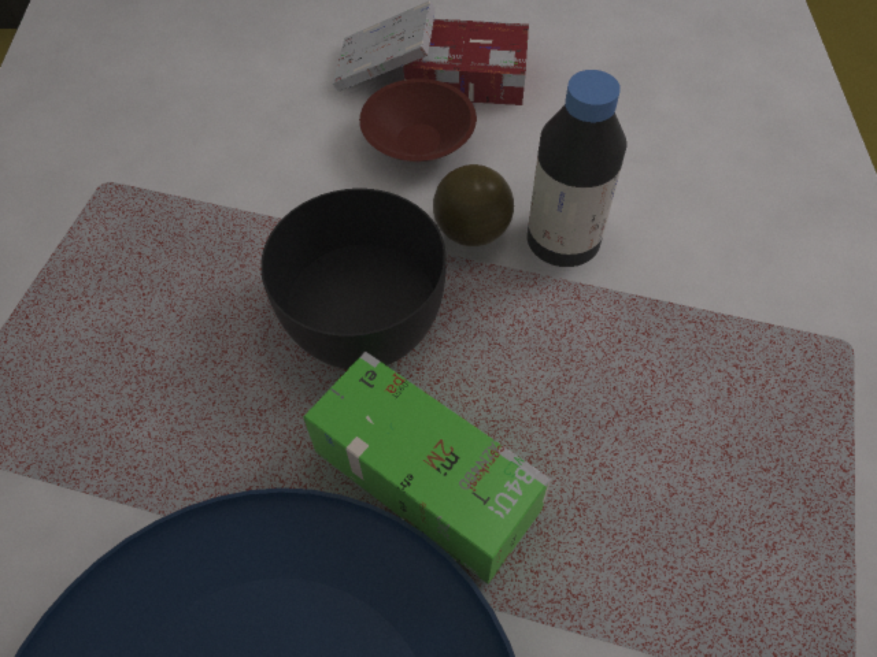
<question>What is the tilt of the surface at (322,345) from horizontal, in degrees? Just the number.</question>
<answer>87</answer>
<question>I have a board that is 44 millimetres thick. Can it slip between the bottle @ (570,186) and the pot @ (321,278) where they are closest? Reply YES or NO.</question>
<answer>YES</answer>
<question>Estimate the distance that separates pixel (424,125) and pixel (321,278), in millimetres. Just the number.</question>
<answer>171</answer>
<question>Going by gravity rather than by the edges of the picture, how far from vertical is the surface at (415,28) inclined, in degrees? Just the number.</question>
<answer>61</answer>
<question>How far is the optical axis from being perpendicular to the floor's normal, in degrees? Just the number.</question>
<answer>58</answer>
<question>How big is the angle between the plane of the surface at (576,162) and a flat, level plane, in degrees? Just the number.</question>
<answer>63</answer>
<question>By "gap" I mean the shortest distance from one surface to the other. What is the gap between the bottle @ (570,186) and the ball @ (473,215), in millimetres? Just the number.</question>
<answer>11</answer>
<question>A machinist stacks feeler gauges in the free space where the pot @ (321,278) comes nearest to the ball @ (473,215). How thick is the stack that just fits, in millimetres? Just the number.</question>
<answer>18</answer>
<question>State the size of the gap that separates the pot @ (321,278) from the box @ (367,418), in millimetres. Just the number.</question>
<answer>6</answer>
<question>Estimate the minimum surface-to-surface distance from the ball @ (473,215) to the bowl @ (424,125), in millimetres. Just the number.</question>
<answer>28</answer>
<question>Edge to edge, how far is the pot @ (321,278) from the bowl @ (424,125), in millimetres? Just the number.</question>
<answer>64</answer>
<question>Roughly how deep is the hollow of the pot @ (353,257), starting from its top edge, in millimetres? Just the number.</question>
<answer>50</answer>
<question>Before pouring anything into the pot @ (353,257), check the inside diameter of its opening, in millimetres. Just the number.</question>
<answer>112</answer>
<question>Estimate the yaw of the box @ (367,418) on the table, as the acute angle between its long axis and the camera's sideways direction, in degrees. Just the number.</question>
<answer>38</answer>
